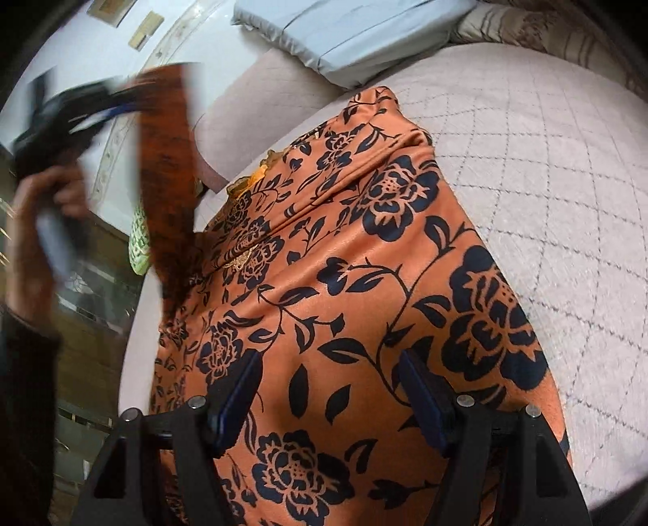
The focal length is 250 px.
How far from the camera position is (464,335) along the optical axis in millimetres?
103

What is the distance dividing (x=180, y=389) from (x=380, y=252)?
28.0 cm

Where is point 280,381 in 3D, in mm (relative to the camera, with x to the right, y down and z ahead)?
(-31, 71, 162)

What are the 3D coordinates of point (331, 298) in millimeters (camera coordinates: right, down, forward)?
(4, 13, 166)

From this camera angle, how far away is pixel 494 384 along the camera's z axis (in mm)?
84

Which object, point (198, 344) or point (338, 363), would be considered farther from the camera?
point (198, 344)

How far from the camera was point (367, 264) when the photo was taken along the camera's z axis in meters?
0.159

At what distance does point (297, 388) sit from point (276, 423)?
0.105 ft

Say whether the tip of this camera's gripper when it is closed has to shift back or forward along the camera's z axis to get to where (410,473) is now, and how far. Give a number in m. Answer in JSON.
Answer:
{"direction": "back", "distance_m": 0.042}

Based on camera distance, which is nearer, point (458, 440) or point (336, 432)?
point (458, 440)

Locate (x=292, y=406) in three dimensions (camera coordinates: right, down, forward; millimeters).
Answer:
(-22, 82, 147)

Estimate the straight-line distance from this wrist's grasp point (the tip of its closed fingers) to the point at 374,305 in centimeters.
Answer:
3.8

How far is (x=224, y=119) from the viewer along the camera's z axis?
1.734 ft

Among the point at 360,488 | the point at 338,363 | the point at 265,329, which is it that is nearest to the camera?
the point at 360,488

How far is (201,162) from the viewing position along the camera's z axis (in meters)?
0.600

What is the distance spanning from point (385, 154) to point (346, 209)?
6.1 centimetres

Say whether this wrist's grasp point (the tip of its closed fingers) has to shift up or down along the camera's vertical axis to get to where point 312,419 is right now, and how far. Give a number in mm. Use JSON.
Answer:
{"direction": "down", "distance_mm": 48}

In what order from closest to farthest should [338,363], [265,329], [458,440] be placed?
[458,440], [338,363], [265,329]

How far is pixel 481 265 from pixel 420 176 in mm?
86

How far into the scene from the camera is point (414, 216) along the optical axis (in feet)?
0.496

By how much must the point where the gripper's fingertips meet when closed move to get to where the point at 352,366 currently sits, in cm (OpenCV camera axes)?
(1.4, 1.3, 0.6)

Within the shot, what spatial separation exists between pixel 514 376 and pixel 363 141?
237 millimetres

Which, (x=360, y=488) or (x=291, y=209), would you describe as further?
(x=291, y=209)

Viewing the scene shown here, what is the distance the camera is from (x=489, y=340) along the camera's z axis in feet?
0.310

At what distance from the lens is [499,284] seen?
102 mm

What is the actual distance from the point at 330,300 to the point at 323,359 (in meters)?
0.040

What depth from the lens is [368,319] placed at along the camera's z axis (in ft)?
0.466
